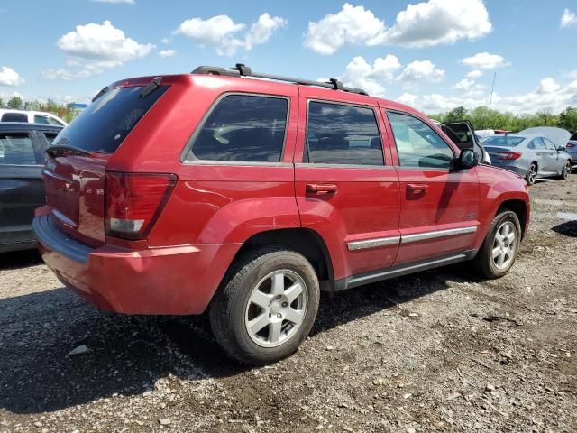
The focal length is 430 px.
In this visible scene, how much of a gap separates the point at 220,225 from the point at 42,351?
66.3 inches

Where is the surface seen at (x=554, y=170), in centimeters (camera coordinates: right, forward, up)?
(885, 1436, 151)

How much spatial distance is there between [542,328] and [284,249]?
2350mm

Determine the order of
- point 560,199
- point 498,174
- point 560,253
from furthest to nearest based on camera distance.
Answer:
point 560,199
point 560,253
point 498,174

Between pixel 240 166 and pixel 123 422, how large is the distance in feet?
5.12

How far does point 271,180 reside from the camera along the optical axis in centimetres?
271

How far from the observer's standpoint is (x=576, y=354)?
10.3ft

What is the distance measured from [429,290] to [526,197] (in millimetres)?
1594

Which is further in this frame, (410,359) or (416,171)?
(416,171)

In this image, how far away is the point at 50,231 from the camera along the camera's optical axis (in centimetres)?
297

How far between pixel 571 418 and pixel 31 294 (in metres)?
4.38

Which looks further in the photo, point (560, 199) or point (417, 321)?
point (560, 199)

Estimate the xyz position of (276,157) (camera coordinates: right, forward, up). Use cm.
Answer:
(-8, 280, 38)

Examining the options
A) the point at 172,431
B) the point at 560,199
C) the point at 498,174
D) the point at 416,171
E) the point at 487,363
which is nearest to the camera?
the point at 172,431

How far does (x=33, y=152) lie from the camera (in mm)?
5012

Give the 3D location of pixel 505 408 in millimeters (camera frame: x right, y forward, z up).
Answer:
(1263, 2516, -1116)

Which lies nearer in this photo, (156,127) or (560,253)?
(156,127)

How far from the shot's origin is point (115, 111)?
276 centimetres

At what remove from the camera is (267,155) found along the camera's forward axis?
109 inches

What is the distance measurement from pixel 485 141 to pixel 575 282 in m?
9.71

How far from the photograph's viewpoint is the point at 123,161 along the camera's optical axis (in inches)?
91.2

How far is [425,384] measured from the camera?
2734 mm

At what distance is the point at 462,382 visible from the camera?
2766 millimetres
